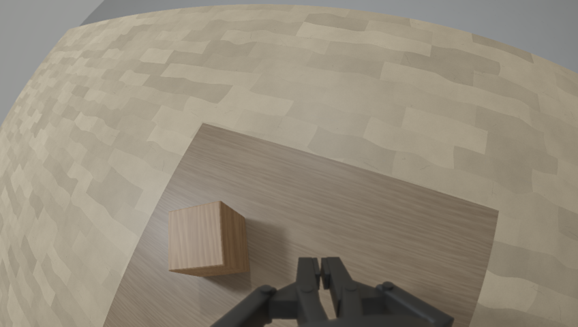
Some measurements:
Q1. ok so the cube located at (207,240) and pixel (243,108), which one is further away from the camera in this shot
A1. pixel (243,108)

Q2. ok so pixel (81,122) and pixel (159,120), which one is further away from the camera in this shot
A2. pixel (81,122)

Q3. ok so pixel (80,308) and pixel (556,191), which one is further away from the camera in this shot
A3. pixel (80,308)

Q4. camera to pixel (265,206) distance pls
A4. about 22.4cm

Q5. I need the actual distance from the cube located at (207,240) to pixel (556,191), not the on-screen one.
A5. about 28.4cm

